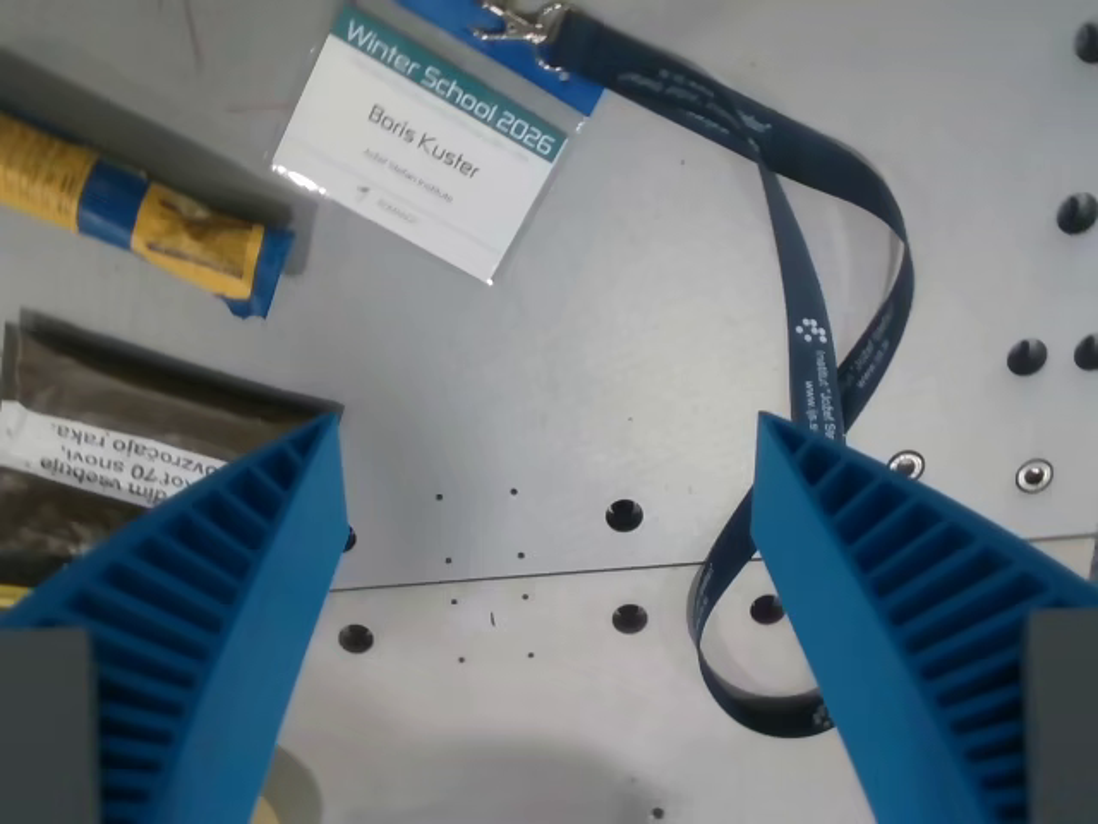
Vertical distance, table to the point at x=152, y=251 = 1.3 inches
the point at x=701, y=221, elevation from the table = 0.0 inches
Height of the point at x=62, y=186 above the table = 1.3 inches
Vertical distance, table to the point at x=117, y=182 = 1.0 inches
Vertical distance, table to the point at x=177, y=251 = 1.3 inches
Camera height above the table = 17.2 inches
